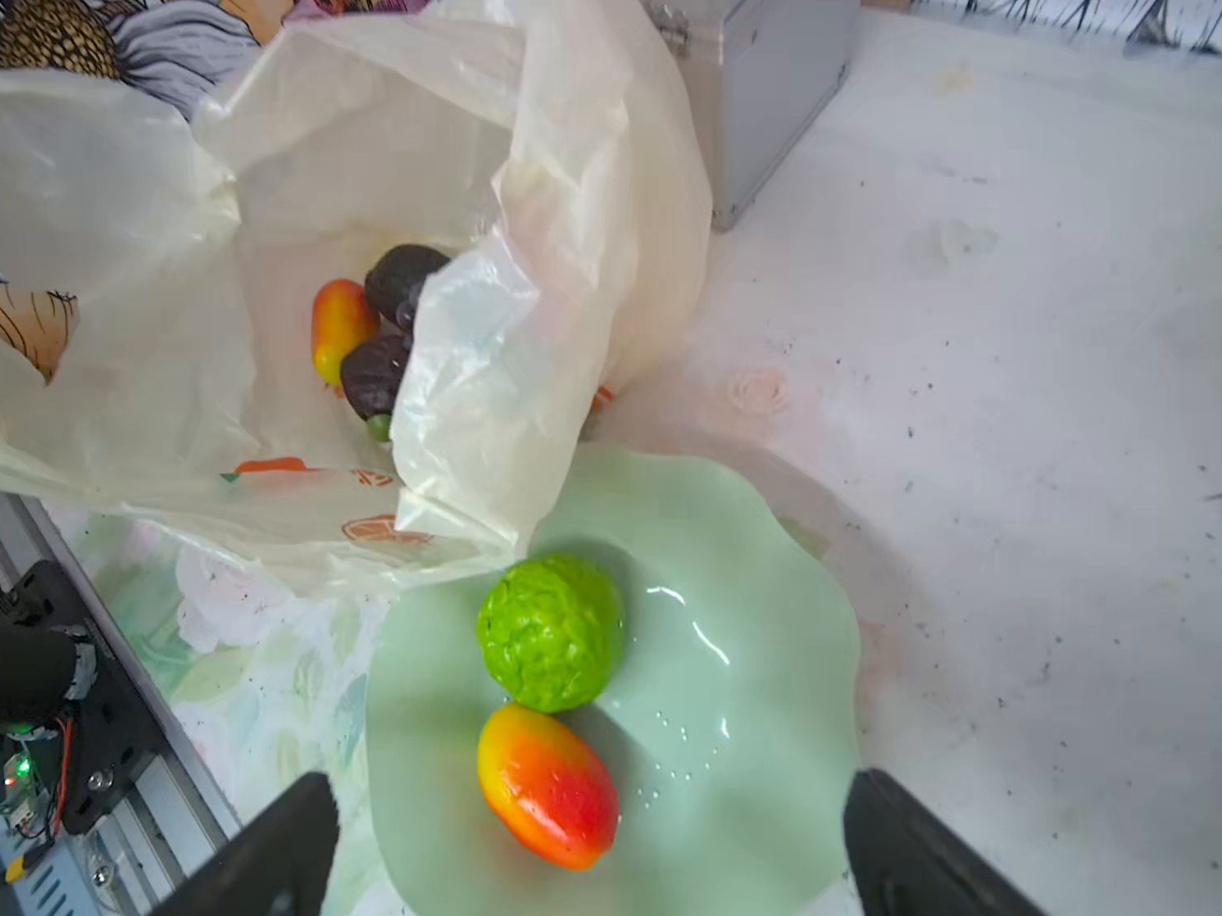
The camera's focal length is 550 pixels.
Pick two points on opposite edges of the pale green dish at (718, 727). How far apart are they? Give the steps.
Real size: about 21.8 cm
Edge pixels: (368, 699), (852, 699)
Apparent size = 852 - 368 = 484 px
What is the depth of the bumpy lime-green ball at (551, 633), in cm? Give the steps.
Real size: about 7.0 cm
Edge pixels: (482, 654), (623, 613)
Apparent size = sqrt((623 - 482)^2 + (654 - 613)^2) = 147 px
Depth = focal length * real size / apparent size = 550 * 7.0 / 147 = 26.2 cm
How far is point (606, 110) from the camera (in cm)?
18.4
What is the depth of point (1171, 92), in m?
0.351
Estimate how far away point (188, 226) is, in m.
0.239
